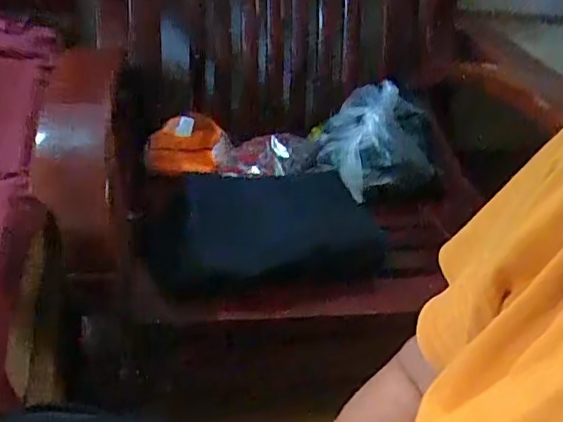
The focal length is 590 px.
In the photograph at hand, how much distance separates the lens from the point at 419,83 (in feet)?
3.231

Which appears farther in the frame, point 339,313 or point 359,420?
point 339,313

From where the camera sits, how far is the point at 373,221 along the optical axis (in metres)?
0.910

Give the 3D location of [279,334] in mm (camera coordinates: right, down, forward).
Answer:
(-3, 150, 714)

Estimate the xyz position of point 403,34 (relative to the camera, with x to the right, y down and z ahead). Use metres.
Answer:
(0.217, -0.315, 1.050)

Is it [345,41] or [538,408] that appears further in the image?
[345,41]

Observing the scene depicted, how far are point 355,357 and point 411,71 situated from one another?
50.3 cm

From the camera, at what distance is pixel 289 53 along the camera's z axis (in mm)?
990

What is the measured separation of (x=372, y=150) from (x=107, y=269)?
44.0 centimetres

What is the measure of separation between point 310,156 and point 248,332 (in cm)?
34.9

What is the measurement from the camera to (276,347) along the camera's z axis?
72.7cm

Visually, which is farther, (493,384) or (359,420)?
(359,420)

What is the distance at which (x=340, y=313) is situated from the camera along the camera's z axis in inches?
28.48

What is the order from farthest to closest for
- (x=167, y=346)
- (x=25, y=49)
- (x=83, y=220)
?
1. (x=25, y=49)
2. (x=167, y=346)
3. (x=83, y=220)

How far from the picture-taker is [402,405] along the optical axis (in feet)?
1.346

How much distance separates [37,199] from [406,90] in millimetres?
640

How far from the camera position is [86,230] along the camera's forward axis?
61.3 centimetres

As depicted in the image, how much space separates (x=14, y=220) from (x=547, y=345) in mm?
494

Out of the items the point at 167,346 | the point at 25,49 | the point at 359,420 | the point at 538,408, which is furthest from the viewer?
the point at 25,49

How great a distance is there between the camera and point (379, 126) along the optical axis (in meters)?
0.915

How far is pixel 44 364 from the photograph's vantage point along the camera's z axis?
65.4 centimetres

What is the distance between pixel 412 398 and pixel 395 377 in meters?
0.025

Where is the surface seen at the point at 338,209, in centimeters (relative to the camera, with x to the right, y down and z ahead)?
(8.6, -0.2, 88.9)
